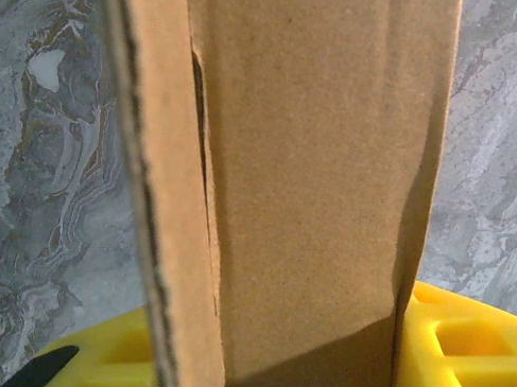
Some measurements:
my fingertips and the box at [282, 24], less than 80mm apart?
Yes.

